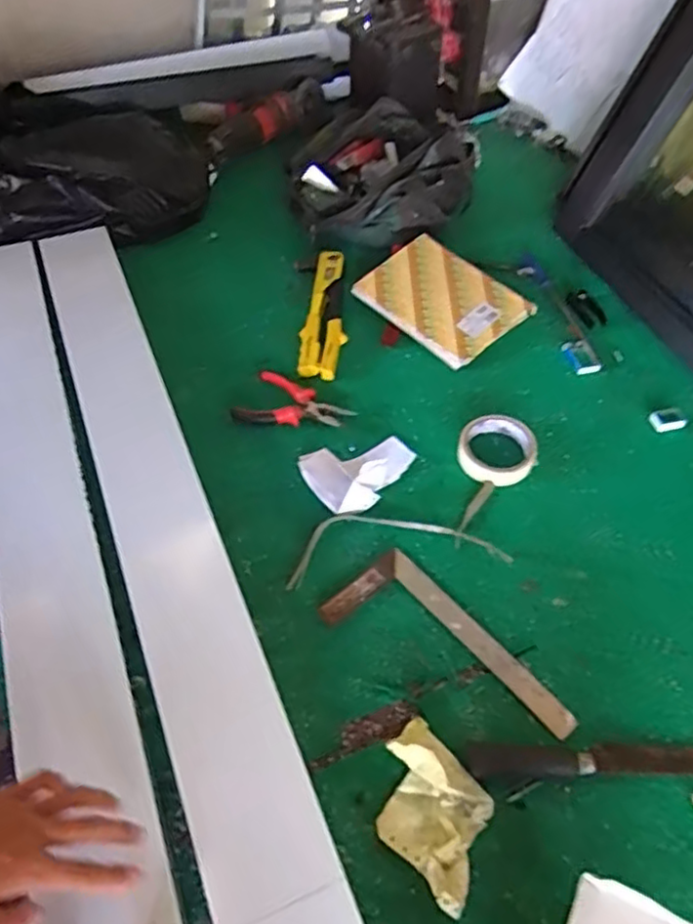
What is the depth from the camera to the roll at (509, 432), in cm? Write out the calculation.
Edges: (456, 451), (538, 451)
True size across the view ≈ 9.9 cm
Apparent size = 538 − 456 = 82 px
Focal length ≈ 670 px
Depth = focal length × true size / apparent size = 670 × 9.9 / 82 = 80.9 cm
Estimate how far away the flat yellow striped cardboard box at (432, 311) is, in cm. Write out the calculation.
Edges: (351, 290), (536, 312)
True size across the view ≈ 26.8 cm
Apparent size = √((536 − 351)² + (312 − 290)²) = 186 px
Depth = focal length × true size / apparent size = 670 × 26.8 / 186 = 96.5 cm
